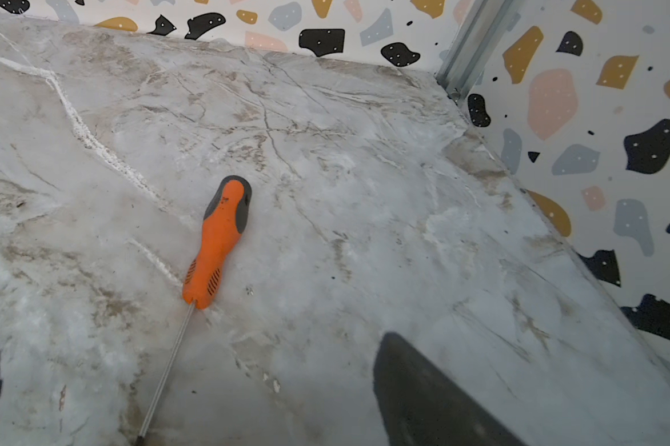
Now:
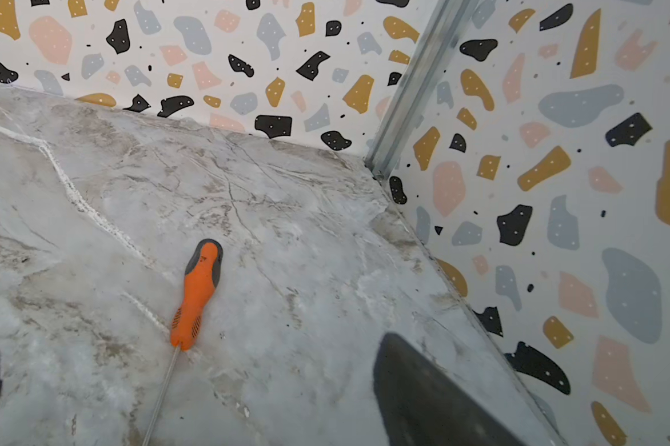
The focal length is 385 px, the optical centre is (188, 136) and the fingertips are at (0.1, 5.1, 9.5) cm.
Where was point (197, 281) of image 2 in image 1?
[217, 227]
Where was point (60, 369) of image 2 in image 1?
[51, 330]
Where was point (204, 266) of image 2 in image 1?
[226, 209]
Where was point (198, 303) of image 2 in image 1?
[217, 253]
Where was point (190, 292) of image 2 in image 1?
[208, 240]
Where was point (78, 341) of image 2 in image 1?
[74, 297]
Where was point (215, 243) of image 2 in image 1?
[241, 181]
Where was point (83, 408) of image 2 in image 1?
[75, 377]
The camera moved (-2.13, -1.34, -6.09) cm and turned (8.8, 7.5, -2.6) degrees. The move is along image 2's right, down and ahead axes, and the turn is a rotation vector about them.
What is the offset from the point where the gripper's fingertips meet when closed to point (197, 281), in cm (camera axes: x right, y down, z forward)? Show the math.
Same point in image 1: (217, 227)
Lens distortion: small
Without the rotation = (217, 227) rotated by (-8.8, -7.5, 2.6) degrees = (161, 292)
Parallax in x = 161 - 197 = -36 px
Pixels from centre = 161 - 188 = -27 px
Depth = (focal length · move right - pixels from centre · move ahead) / parallax = (385 · (-2.13) - (-27) · (-6.09)) / (-36) = (-820.05 - 164.43) / (-36) = -984.48 / (-36) = 27.3 cm
Right of the camera ≈ 0.6 cm
Down from the camera ≈ 9.6 cm
From the fingertips = (right, down, depth) - fingertips = (0.6, 9.6, 27.3) - (0.1, 5.1, 9.5) = (0.5, 4.5, 17.8) cm
Is that point where the fingertips would close? no
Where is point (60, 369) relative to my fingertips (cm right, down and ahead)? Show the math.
Same point in image 1: (51, 330)
Lens distortion: small
Without the rotation = (51, 330) rotated by (-8.8, -7.5, 2.6) degrees = (-38, 418)
Parallax in x = -38 - 60 = -98 px
Pixels from centre = -38 - 188 = -226 px
Depth = (focal length · move right - pixels from centre · move ahead) / parallax = (385 · (-2.13) - (-226) · (-6.09)) / (-98) = (-820.05 - 1376.34) / (-98) = -2196.39 / (-98) = 22.4 cm
Right of the camera ≈ -7.5 cm
Down from the camera ≈ 12.7 cm
From the fingertips = (right, down, depth) - fingertips = (-7.5, 12.7, 22.4) - (0.1, 5.1, 9.5) = (-7.6, 7.6, 12.9) cm
Is that point where the fingertips would close? no
